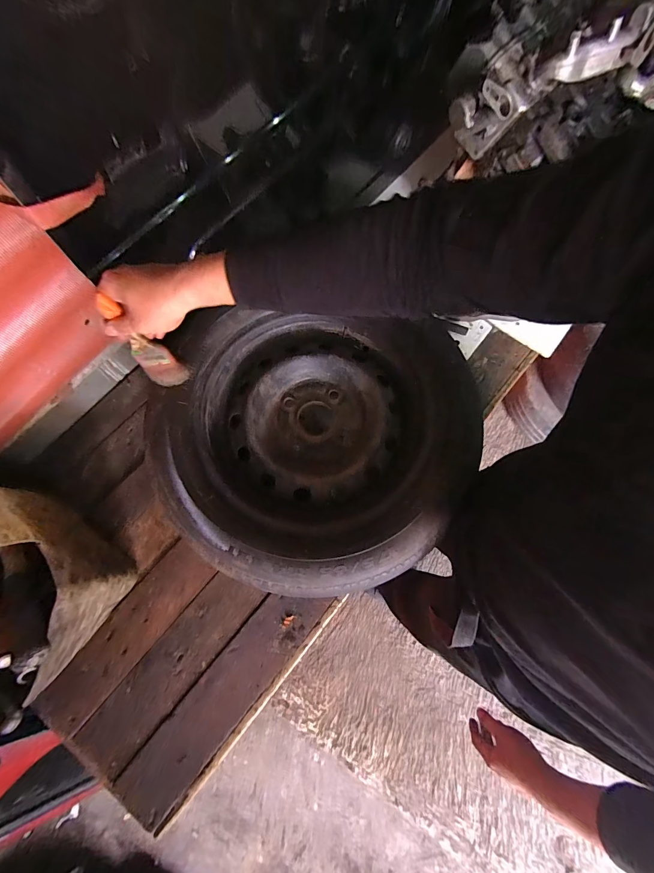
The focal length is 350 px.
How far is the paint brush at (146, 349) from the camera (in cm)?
46.8
